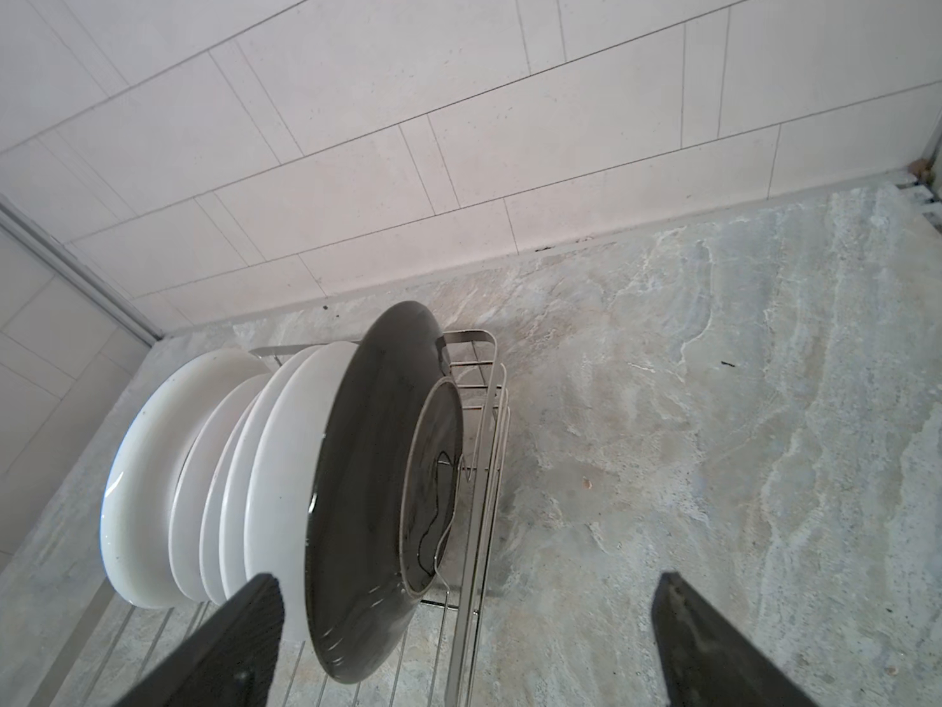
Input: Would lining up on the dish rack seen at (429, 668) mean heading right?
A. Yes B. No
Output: B.
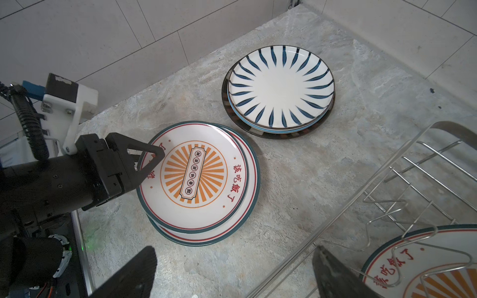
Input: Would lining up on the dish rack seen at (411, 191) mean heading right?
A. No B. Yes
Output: B.
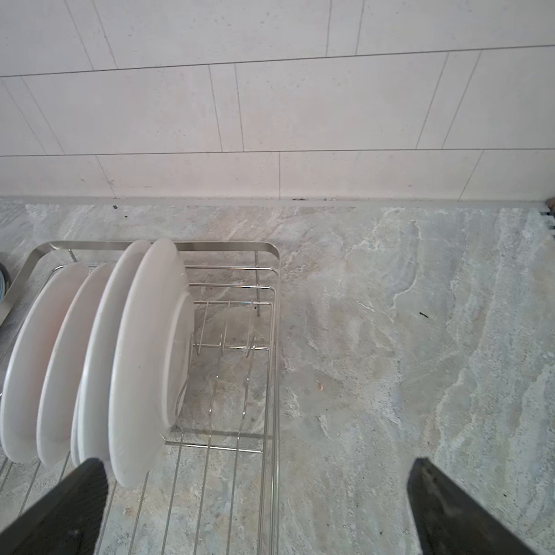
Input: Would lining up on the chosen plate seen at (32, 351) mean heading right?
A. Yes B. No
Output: B.
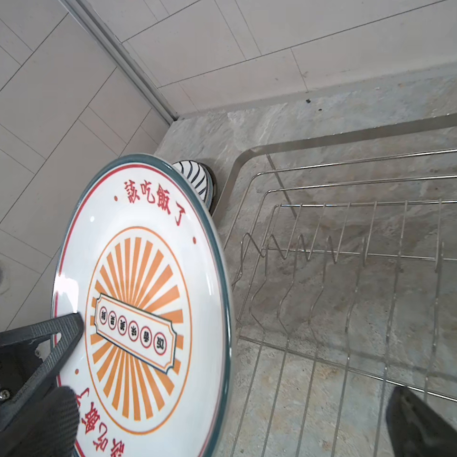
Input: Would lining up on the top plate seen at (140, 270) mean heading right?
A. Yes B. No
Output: B.
